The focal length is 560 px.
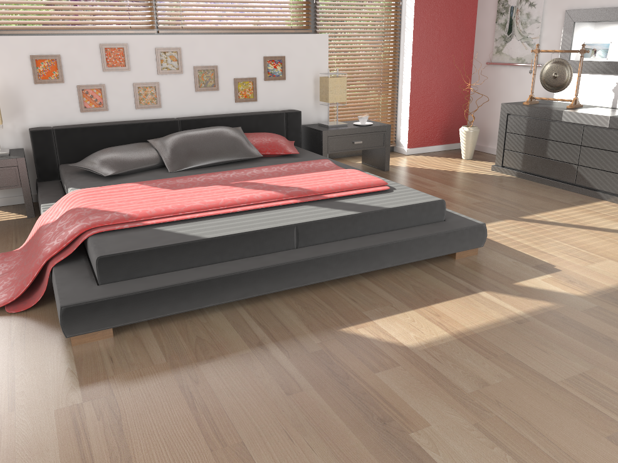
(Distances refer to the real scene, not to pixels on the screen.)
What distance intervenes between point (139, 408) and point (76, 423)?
196 mm

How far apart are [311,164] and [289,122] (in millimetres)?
1158

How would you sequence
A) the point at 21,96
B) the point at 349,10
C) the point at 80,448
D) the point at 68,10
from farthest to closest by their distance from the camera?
the point at 349,10, the point at 68,10, the point at 21,96, the point at 80,448

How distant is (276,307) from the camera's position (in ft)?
8.31

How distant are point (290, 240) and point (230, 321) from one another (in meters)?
0.51

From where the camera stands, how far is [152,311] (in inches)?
90.9

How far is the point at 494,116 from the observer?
18.9 feet

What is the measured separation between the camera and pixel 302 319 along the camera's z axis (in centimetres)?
242

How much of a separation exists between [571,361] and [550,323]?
0.96 ft

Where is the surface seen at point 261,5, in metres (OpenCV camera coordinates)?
(-0.42, -1.99, 4.89)

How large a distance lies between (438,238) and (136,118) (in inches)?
106

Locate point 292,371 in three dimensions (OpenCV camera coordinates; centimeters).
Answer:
(-6, 51, 204)

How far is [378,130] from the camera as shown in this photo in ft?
16.2

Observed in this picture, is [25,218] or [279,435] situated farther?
[25,218]

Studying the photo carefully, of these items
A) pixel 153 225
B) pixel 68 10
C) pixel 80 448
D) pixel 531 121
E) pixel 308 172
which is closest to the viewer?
pixel 80 448

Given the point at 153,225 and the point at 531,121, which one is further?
the point at 531,121

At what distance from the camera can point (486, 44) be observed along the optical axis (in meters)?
5.69

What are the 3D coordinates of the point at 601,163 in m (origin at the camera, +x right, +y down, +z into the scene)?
(2.17, -0.50, 4.14)

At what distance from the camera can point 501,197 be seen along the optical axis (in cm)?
424

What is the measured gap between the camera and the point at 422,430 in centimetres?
173

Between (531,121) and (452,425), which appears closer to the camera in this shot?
(452,425)

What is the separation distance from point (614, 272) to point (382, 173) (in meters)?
2.45

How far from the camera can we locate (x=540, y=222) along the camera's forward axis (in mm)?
3672
